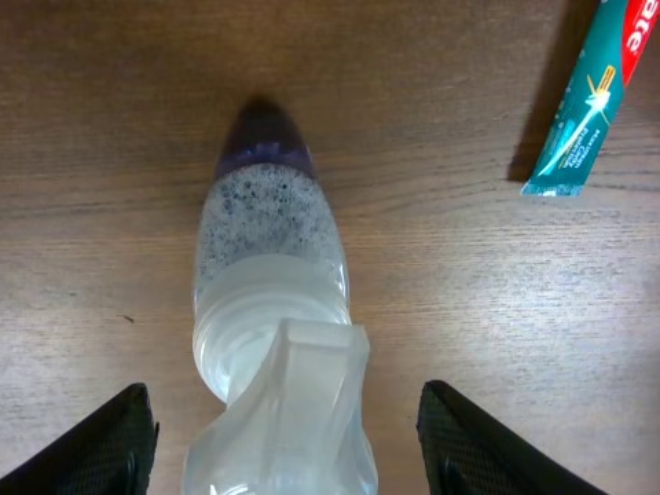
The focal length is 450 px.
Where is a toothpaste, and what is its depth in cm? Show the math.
Location: (622, 28)
Opposite edges: (567, 86), (618, 108)
Apparent span = sqrt((618 - 567)^2 + (108 - 86)^2) = 56 px
Real span: about 2.5 cm
Depth = focal length * real span / apparent span = 450 * 2.5 / 56 = 20.1 cm
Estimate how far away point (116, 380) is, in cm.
27.6
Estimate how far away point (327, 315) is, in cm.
11.3
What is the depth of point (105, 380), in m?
0.275
